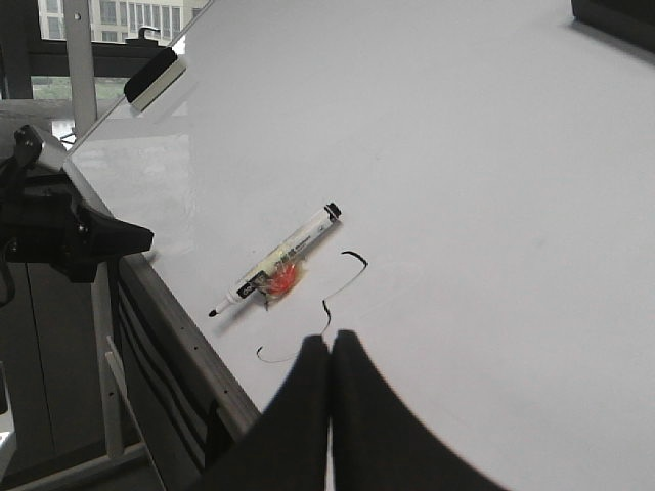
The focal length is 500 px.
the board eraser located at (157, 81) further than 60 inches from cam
No
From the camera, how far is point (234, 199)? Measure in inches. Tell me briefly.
It's 21.1 inches away.
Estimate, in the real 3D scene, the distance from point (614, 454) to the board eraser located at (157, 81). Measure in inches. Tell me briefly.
Roughly 30.6 inches.
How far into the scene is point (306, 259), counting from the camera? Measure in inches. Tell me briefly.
Its depth is about 16.8 inches.
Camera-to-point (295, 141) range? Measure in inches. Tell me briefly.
21.0 inches.
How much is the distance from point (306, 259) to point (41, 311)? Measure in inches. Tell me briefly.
Around 33.4 inches, point to point.
